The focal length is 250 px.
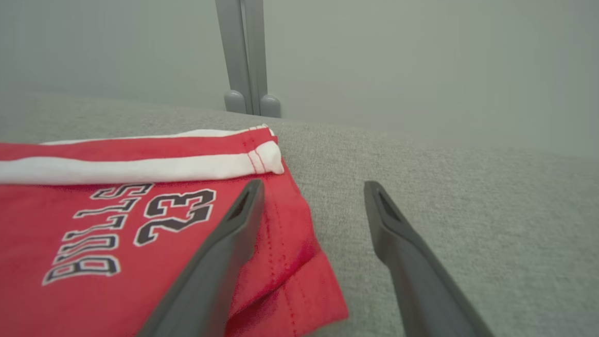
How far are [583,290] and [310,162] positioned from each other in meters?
0.153

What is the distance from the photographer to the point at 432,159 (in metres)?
0.181

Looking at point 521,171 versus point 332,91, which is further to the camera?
point 332,91

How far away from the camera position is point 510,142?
1.570ft

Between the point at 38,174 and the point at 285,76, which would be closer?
the point at 38,174

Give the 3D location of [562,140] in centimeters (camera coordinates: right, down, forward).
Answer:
(50.7, -5.4, 46.1)

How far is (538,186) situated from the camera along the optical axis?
0.539 ft

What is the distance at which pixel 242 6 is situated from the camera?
1.306 feet

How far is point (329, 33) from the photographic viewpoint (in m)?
0.403

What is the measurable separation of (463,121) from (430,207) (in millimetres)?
414

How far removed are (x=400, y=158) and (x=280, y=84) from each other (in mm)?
345

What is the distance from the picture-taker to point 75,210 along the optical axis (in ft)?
0.386

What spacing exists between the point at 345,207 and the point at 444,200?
2.41 inches

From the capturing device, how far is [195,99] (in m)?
0.521

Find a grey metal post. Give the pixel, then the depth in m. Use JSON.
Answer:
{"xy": [240, 49], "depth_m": 0.442}

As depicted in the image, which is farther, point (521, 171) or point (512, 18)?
point (512, 18)

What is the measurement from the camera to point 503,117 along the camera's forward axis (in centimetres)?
45.0

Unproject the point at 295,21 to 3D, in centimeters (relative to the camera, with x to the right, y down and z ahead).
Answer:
(-0.6, -23.3, 40.0)

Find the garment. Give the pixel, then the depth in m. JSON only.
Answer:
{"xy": [78, 214], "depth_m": 0.116}
